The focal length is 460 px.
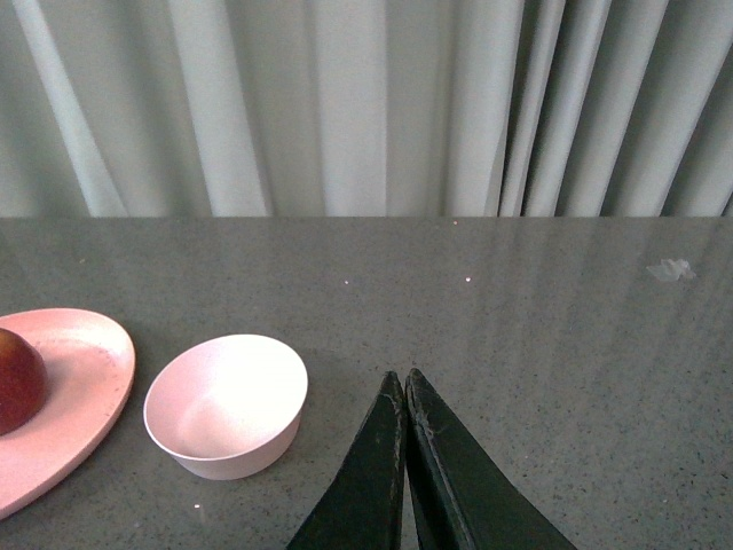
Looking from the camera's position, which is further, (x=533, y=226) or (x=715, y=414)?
(x=533, y=226)

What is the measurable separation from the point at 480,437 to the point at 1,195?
74.7 cm

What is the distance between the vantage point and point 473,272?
0.556 meters

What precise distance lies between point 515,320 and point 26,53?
674mm

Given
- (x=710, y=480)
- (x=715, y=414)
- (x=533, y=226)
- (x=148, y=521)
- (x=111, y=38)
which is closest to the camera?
(x=148, y=521)

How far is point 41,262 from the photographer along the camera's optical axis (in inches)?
22.64

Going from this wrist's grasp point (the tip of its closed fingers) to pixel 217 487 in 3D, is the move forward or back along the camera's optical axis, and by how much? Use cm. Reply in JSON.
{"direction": "forward", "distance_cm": 22.3}

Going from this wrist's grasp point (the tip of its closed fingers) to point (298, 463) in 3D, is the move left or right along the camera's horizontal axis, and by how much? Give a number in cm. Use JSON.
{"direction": "left", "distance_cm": 5.9}

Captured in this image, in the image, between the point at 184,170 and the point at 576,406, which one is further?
the point at 184,170

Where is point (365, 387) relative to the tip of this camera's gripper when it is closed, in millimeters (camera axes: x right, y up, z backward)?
(-9, -71, -298)

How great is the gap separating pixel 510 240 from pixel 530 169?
0.106m

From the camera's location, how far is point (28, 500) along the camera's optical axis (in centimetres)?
30.3

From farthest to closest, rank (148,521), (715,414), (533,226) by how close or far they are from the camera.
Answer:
(533,226) > (715,414) > (148,521)

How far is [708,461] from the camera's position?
1.110 ft

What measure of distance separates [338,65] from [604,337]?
1.418 ft

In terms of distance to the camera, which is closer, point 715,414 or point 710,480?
point 710,480

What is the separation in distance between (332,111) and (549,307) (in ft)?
1.183

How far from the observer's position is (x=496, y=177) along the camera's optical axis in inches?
24.56

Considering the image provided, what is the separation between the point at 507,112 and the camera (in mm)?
565

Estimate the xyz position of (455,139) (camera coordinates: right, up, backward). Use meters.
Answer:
(0.118, 0.189, -0.610)

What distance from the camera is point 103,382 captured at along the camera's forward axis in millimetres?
401

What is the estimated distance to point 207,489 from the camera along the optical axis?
1.054ft

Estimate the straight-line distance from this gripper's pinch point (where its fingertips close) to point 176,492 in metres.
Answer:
0.291

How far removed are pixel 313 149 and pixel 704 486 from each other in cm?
55.7

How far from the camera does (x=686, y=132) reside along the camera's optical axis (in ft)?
1.895

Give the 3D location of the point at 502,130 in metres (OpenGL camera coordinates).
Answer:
(0.171, 0.191, -0.576)

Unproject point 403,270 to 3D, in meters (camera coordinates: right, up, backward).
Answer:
(0.045, 0.012, -0.558)
